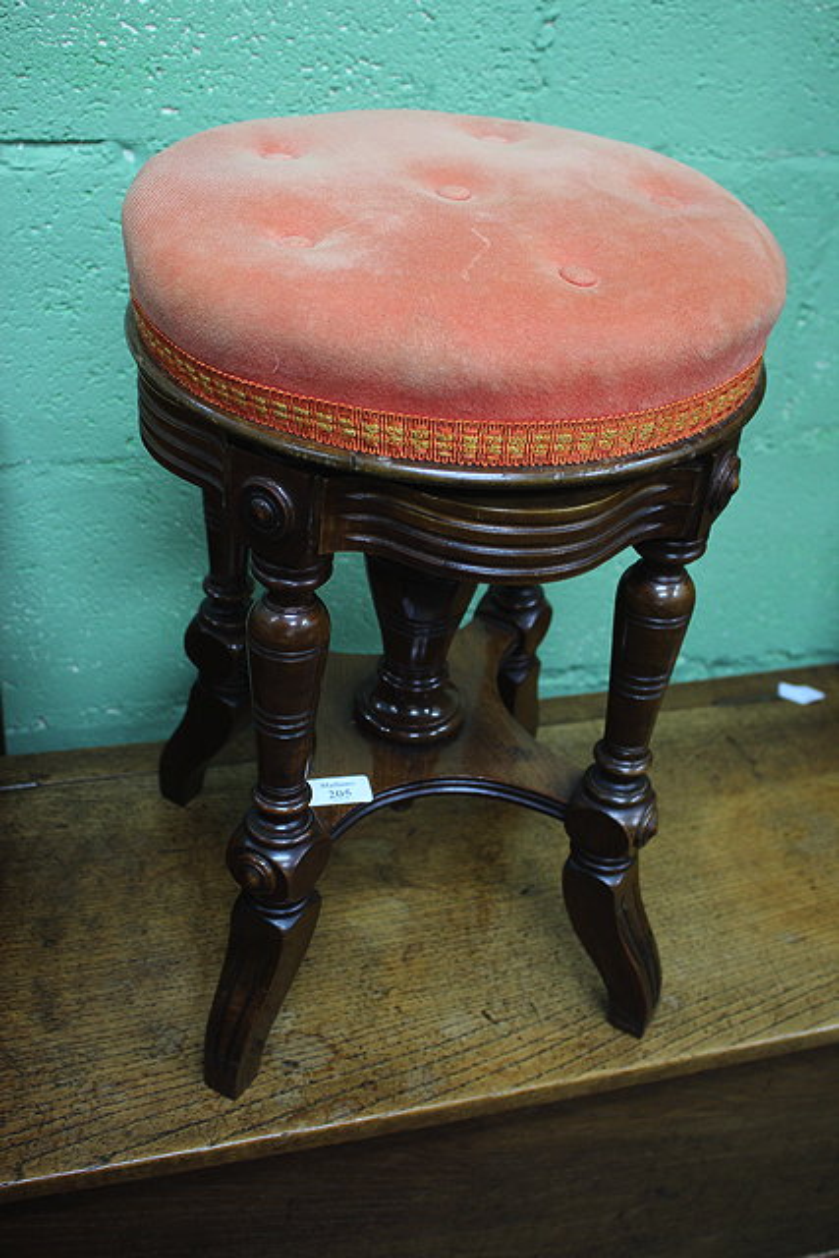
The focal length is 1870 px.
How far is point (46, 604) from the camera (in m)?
1.455
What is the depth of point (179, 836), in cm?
143.3
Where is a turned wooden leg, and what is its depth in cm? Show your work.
Pixel: (272, 828)
Edge pixels: (236, 1095), (299, 572)
Apparent span = sqrt((299 - 236)**2 + (1095 - 572)**2) = 527 px
Physical span ~ 32.1 cm
Distance = focal length * physical span / apparent span = 1870 * 32.1 / 527 = 113.9 cm
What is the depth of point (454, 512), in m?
1.019
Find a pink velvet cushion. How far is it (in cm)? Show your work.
Pixel: (448, 287)
Edge pixels: (130, 252), (773, 317)
Apparent span = sqrt((773 - 130)**2 + (317 - 252)**2) = 646 px
Physical span ~ 34.9 cm
Distance = focal length * physical span / apparent span = 1870 * 34.9 / 646 = 101.0 cm
